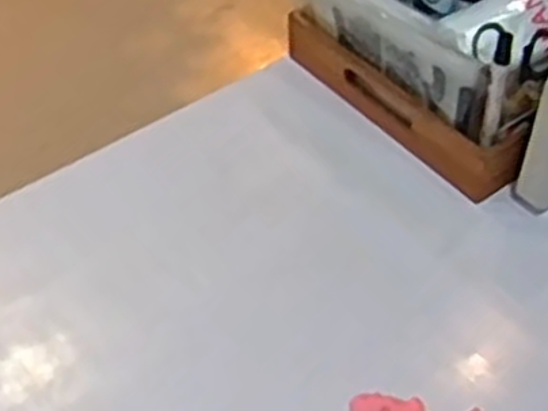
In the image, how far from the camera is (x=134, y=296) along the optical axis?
770mm

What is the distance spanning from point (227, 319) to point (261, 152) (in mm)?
185

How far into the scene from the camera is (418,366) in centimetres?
71.5

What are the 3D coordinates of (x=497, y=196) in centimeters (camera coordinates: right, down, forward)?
(19.8, -0.8, 82.4)

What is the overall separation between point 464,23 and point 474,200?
0.513ft

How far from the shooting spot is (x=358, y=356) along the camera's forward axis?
0.726 m

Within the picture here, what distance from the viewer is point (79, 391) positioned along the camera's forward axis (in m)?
0.700

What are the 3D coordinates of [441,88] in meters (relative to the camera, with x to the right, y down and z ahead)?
(0.144, -0.100, 0.803)

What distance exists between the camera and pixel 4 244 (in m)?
0.803

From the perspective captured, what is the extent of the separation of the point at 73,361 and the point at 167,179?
0.206 meters

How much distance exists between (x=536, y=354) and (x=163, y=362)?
28.3cm

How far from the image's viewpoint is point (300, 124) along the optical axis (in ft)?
2.934

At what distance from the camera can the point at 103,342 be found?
28.92 inches

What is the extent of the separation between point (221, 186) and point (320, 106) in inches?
5.28

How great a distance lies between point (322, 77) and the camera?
93.9 cm

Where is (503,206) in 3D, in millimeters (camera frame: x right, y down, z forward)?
(203, 1, 821)

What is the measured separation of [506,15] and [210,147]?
0.297m

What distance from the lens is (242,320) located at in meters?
0.751
